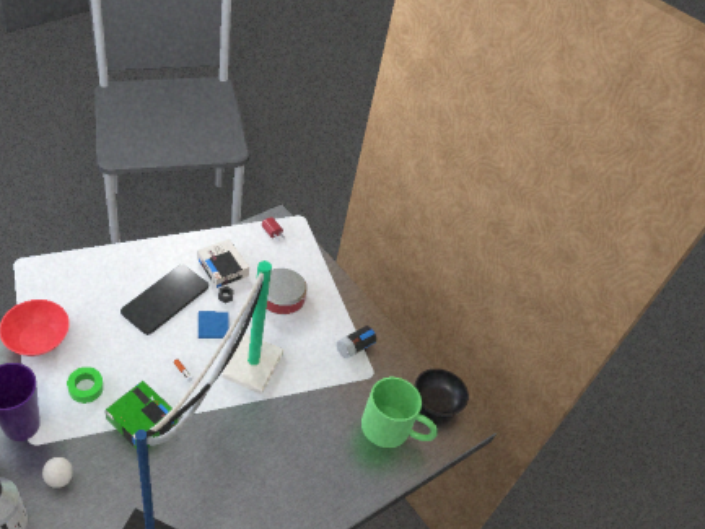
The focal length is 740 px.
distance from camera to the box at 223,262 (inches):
51.7
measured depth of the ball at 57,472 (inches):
38.9
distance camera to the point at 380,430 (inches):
44.4
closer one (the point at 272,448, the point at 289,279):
point at 272,448
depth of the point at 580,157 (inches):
44.9
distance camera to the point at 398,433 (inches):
44.4
